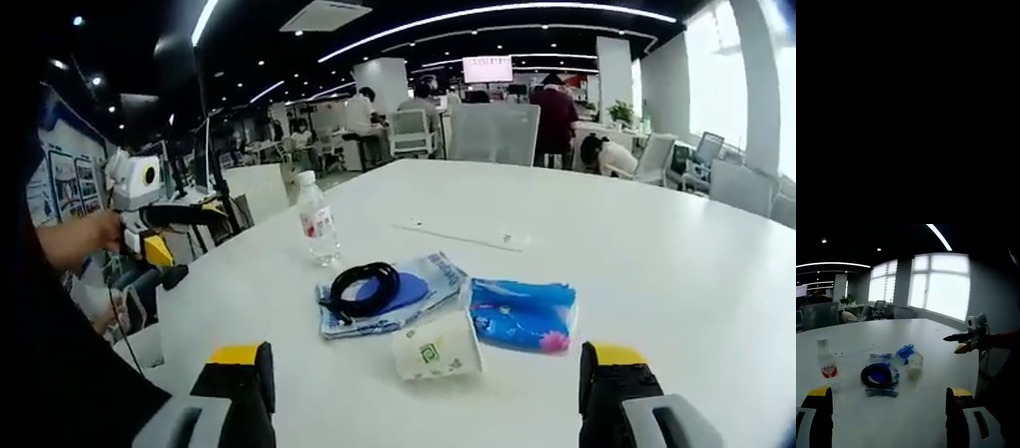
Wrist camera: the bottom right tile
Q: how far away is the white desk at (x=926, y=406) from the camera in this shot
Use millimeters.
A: 252 mm
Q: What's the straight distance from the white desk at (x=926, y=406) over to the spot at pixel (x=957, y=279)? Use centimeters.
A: 262.8 cm
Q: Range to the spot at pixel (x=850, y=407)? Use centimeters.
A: 19.7 cm
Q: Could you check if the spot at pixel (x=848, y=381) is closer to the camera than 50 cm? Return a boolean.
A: true
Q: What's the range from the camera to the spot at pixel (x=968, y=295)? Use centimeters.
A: 186.1 cm
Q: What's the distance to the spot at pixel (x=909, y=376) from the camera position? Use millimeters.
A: 372 mm
